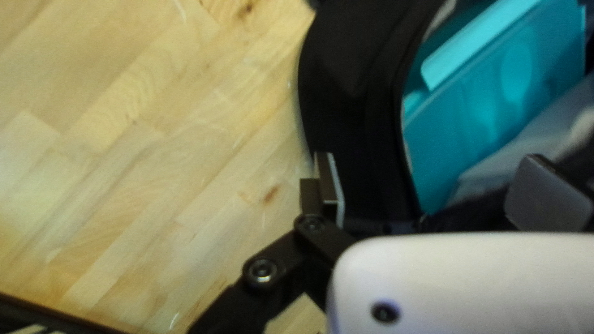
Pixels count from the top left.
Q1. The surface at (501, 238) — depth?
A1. around 0.09 meters

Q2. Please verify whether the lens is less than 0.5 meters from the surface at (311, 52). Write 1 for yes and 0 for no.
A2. 1

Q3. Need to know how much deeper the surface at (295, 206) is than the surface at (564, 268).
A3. around 0.29 meters

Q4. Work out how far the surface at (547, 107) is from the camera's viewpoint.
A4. around 0.31 meters

